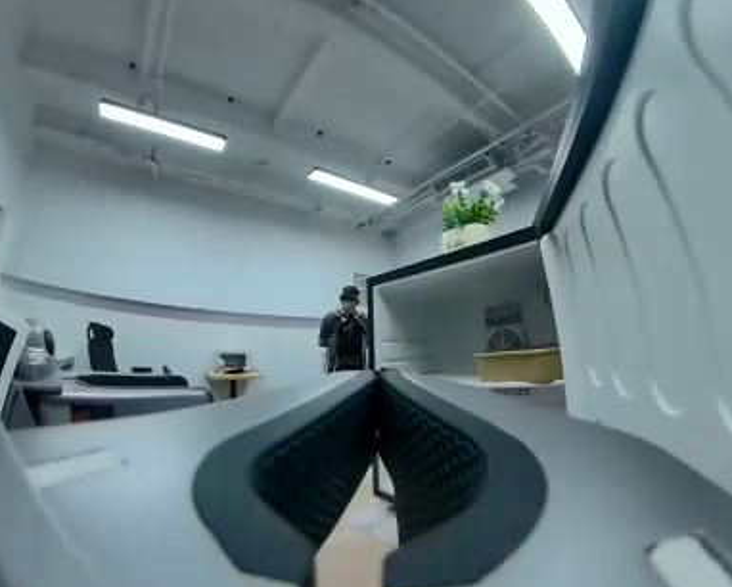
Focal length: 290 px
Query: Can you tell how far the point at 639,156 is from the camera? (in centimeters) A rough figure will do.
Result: The depth is 10 cm.
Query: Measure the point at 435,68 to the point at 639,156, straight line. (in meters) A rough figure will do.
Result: roughly 2.99 m
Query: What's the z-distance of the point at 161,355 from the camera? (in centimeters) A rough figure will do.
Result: Around 304 cm.
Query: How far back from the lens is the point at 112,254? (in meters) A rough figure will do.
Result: About 2.80 m.
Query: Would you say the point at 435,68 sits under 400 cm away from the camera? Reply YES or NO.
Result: YES
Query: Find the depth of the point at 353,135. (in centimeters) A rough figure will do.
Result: I'd say 314 cm.
